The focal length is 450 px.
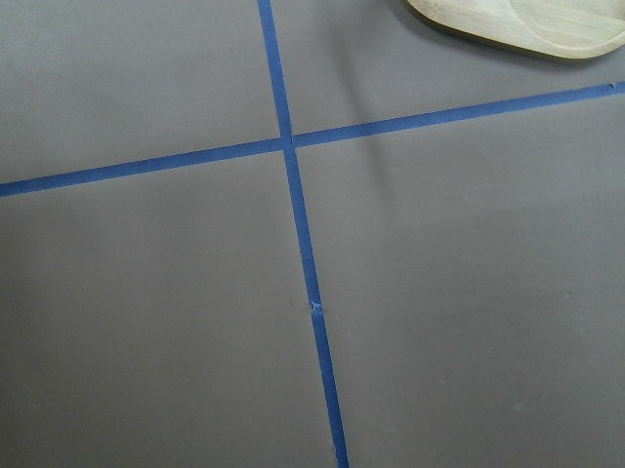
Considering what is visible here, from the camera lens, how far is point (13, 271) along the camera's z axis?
35.6 cm

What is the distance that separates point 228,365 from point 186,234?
10.9 cm

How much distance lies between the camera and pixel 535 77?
360 mm

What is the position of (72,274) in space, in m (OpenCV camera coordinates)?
(-0.189, 0.030, 0.357)

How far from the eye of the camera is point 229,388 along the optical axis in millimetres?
363

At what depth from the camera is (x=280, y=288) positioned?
1.186 ft

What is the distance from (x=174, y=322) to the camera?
14.18 inches

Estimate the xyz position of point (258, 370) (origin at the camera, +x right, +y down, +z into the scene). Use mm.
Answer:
(-44, 108, 363)

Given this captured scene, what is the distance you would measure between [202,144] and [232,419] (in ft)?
0.72

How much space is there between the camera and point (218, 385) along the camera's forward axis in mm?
363

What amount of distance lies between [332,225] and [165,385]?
0.18m

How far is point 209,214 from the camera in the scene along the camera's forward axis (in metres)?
0.36

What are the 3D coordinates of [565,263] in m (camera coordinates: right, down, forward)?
(0.204, 0.022, 0.367)

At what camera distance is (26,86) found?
1.151 feet

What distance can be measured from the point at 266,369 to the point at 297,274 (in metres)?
0.08

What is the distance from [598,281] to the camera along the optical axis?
36.8 centimetres

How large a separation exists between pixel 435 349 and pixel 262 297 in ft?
0.48

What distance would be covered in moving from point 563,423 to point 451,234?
18.2 cm
